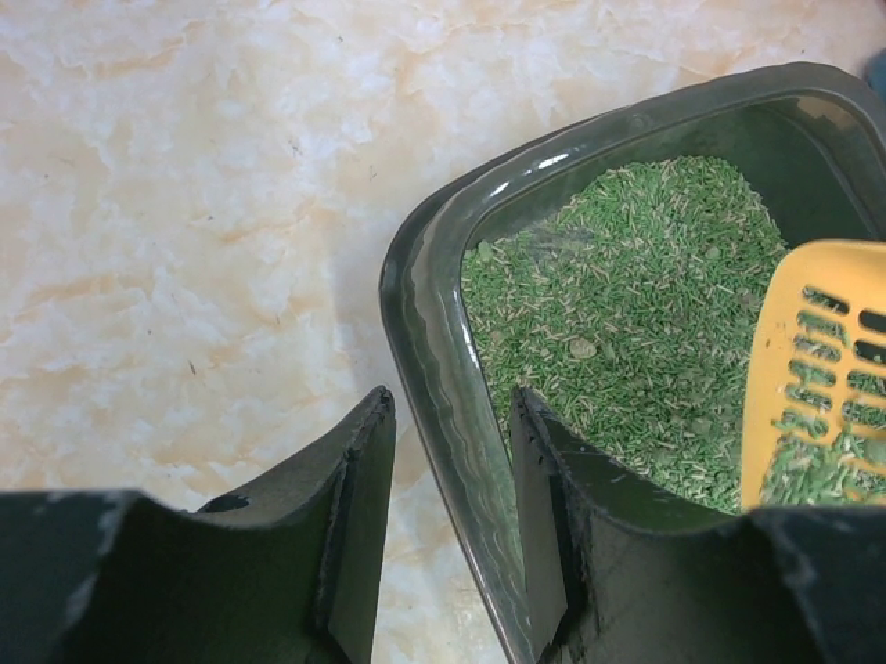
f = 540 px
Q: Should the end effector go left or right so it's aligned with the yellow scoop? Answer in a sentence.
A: The answer is right.
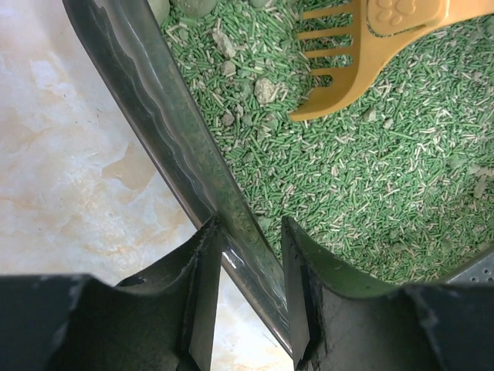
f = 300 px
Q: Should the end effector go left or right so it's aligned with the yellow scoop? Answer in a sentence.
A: The answer is right.
